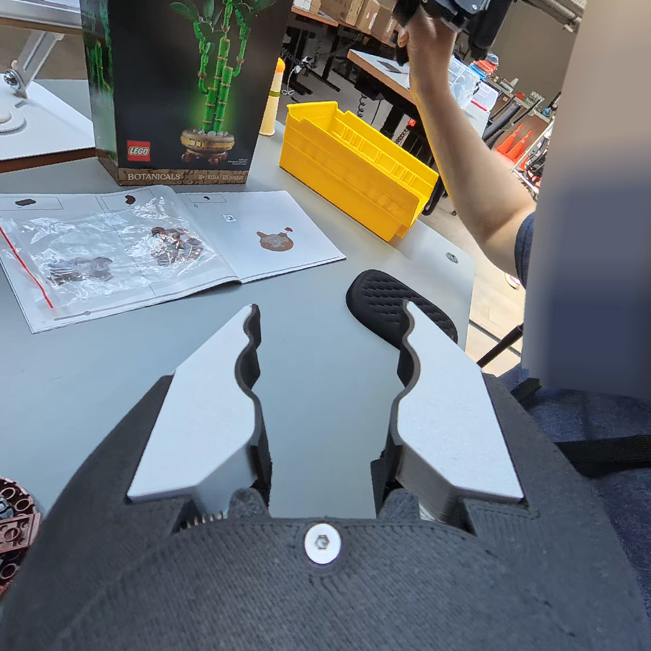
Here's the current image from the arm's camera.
**What's the as-the-crow-flies distance from pixel column 452, row 642 to pixel column 494, row 130 (centimeters)?**
approx. 200.7 centimeters

**How far apart are pixel column 5, row 109 and pixel column 20, row 59 in real space, point to point (centimeters)?**
approx. 6.4 centimeters

**Pixel column 452, row 642 and pixel column 70, row 32: which of them is farther from the lens?**
pixel column 70, row 32

**Tell me the distance from the viewpoint to pixel column 20, row 59. (Unit: centimeters)**
approx. 38.4 centimeters

**Report the depth value at pixel column 483, row 0. (Unit: centimeters)**
approx. 35.4 centimeters

**Need to know the nearer one: pixel column 5, row 109 or pixel column 456, row 460.**
pixel column 456, row 460

**please estimate depth for pixel column 494, row 130
(Unit: centimeters)**
approx. 154.2 centimeters

